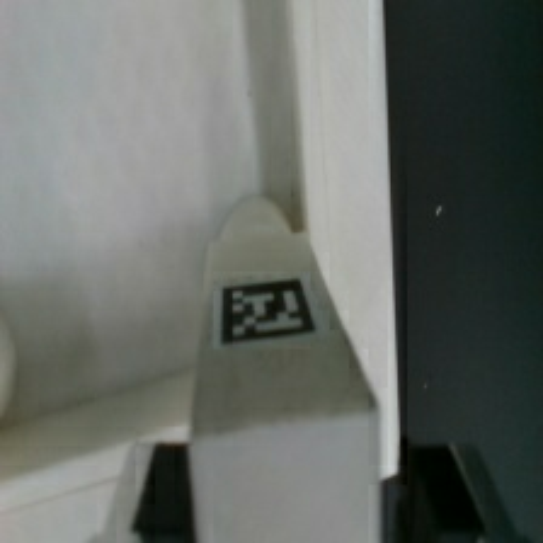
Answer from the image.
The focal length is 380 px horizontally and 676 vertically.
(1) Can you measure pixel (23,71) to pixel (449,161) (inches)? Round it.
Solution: 6 in
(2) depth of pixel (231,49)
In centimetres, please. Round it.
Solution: 14 cm
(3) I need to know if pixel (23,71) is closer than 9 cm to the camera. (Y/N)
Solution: N
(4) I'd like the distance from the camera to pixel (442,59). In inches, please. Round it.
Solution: 6 in
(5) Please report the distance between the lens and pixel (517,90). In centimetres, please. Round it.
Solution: 15 cm
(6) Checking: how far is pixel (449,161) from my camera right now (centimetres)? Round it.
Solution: 15 cm
